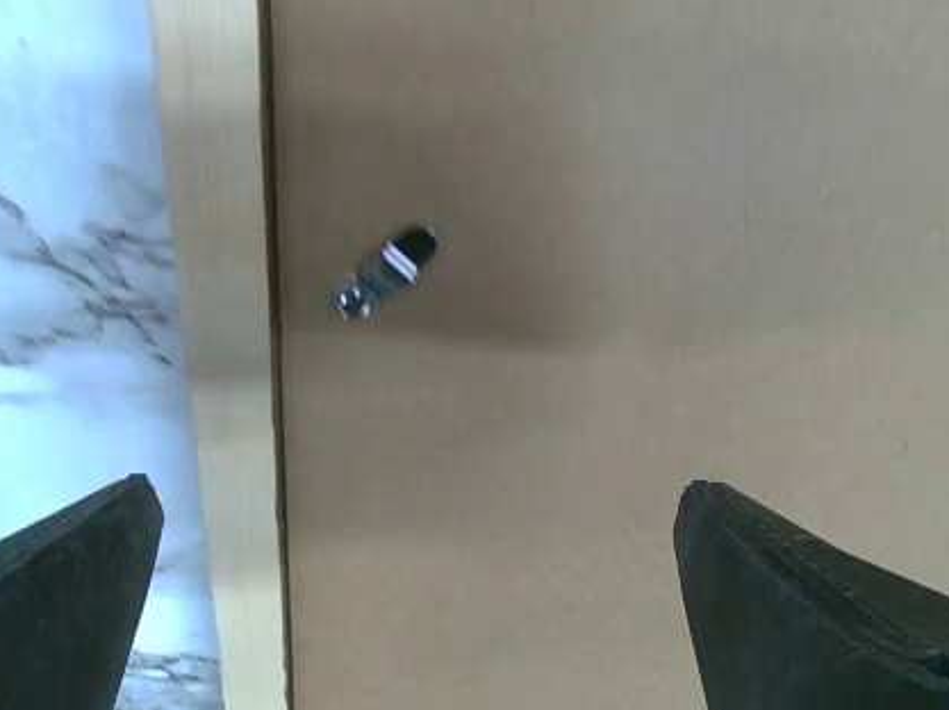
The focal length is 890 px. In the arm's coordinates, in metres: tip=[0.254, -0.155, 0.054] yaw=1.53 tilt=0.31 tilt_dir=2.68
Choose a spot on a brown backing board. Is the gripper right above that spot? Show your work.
Brown backing board: pixel (779, 133)
Where the gripper would land: (401, 370)
Error right in the picture ≈ 0.071 m
Error up in the picture ≈ 0.048 m
Picture right, in the arm's axes = (cos(yaw), sin(yaw)) = (cos(1.53), sin(1.53)) = (0.041, 0.999)
Picture up, in the arm's axes = (-sin(yaw), cos(yaw)) = (-0.999, 0.041)
Move = error right × picture right + error up × picture up = 0.071 × (0.041, 0.999) + 0.048 × (-0.999, 0.041) = (-0.045, 0.073) m
Target = tip + move = (0.254, -0.155) + (-0.045, 0.073) = (0.209, -0.082) m
Distance to move = √((-0.045)² + 0.073²) = 0.086 m
Lined up (within 0.02 m)? 0.086 ≥ 0.02, so no
